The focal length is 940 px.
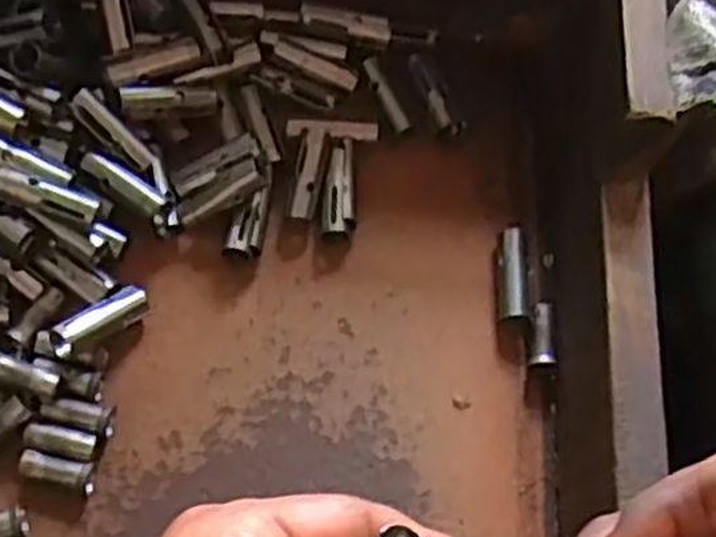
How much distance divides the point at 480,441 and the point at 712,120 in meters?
0.149

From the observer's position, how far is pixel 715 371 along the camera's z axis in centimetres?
35.0

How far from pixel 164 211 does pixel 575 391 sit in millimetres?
165

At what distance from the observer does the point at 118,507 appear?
32.0cm

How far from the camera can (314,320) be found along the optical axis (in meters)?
0.355

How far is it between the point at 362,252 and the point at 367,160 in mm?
40

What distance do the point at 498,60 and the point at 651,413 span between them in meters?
0.182

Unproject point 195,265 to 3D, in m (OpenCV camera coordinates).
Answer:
(-0.062, -0.001, 0.358)

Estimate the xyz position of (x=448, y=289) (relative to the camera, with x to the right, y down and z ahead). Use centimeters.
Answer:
(3.5, 0.8, 36.7)

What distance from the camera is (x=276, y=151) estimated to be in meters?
0.371

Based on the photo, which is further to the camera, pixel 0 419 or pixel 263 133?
pixel 263 133

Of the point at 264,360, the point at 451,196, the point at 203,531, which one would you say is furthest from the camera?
the point at 451,196

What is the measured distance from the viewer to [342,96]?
1.267ft

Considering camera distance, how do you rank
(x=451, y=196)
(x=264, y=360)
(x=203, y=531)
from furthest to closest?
1. (x=451, y=196)
2. (x=264, y=360)
3. (x=203, y=531)

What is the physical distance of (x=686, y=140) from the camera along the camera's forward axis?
14.54 inches

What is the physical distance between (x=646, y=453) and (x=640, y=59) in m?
0.130

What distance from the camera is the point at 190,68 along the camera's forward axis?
14.27 inches

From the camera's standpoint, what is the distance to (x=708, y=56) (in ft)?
1.222

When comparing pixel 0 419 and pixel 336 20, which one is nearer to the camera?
pixel 0 419

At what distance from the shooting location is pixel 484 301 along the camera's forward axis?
0.366 meters

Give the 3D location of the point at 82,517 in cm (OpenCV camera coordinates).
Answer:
(-9.4, 8.5, 31.6)

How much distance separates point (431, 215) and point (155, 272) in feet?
0.369
